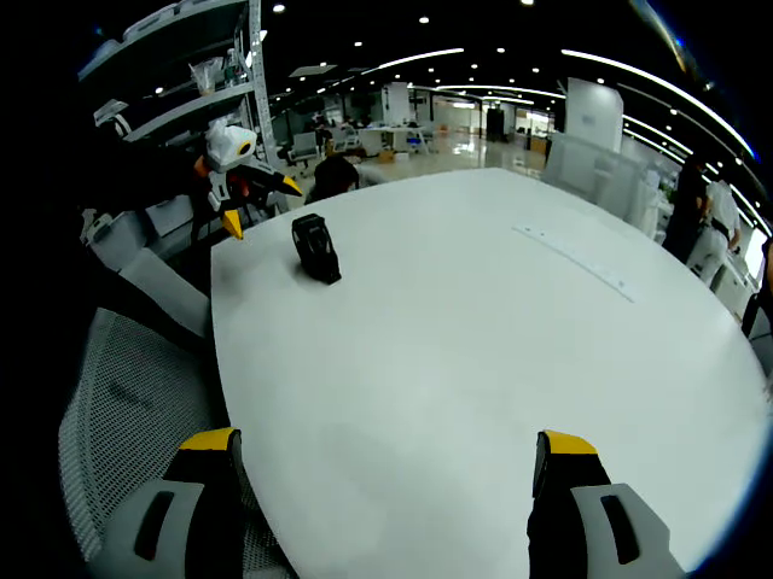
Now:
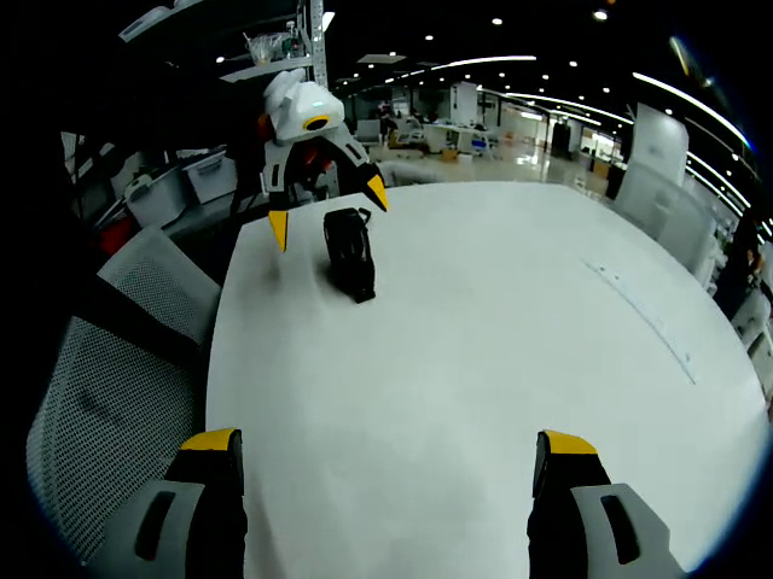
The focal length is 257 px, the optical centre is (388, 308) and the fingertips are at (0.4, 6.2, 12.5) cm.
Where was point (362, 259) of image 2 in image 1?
[327, 251]
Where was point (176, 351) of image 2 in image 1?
[190, 343]
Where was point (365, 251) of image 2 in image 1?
[328, 244]
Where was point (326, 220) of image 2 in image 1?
[294, 225]
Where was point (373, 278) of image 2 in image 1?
[337, 264]
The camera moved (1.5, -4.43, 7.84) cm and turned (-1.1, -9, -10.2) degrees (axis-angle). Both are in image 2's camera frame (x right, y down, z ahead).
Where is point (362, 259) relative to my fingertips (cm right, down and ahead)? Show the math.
In image 1: (327, 251)
Lens distortion: too large to triangulate
Estimated depth ≈ 28.0 cm
Right of the camera = (x - centre x) × depth / focal length = (362 - 388) × 28.0 / 257 = -2.8 cm
Down from the camera = (y - centre y) × depth / focal length = (259 - 308) × 28.0 / 257 = -5.3 cm
Offset = (right, down, depth) - fingertips = (-2.8, -5.3, 28.0) - (0.4, 6.2, 12.5) = (-3.2, -11.5, 15.5) cm
Would closing now pinch that exact spot? no
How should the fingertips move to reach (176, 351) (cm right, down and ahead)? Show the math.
In image 1: (190, 343)
Lens distortion: too large to triangulate
Estimated depth ≈ 20.5 cm
Right of the camera ≈ -22.9 cm
Down from the camera ≈ 4.7 cm
Offset = (right, down, depth) - fingertips = (-22.9, 4.7, 20.5) - (0.4, 6.2, 12.5) = (-23.3, -1.5, 8.0) cm
Would closing now pinch that exact spot? no
